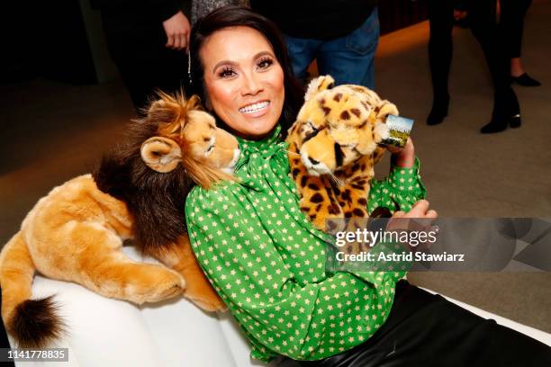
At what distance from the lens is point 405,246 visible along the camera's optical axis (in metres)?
1.19

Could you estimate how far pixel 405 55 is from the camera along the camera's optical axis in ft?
17.7

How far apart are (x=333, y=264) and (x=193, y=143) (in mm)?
399

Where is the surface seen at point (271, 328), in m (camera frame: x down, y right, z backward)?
(0.30, -0.01, -1.08)

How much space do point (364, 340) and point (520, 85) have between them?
3.52 meters

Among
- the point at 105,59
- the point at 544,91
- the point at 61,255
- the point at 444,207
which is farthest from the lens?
the point at 105,59

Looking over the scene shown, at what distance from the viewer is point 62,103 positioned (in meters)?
5.75

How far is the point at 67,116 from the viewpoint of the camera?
5.24m

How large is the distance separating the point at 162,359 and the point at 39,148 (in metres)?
3.87

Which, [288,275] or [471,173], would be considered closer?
[288,275]

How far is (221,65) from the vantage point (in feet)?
4.10

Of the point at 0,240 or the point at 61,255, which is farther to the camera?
the point at 0,240

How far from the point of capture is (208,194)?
106 centimetres

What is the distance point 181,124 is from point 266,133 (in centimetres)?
32

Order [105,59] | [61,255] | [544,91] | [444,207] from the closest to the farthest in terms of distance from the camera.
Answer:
[61,255]
[444,207]
[544,91]
[105,59]

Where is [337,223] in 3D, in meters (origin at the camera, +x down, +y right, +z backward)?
(0.08, 0.13, -1.08)

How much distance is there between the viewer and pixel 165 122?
42.1 inches

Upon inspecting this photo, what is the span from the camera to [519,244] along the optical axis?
7.32ft

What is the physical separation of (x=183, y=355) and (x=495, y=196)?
216cm

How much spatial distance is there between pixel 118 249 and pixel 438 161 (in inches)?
101

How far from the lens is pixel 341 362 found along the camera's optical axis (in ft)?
3.72

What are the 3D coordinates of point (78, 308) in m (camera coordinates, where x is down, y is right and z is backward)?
(0.23, -0.36, -0.98)

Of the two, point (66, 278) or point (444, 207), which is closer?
point (66, 278)
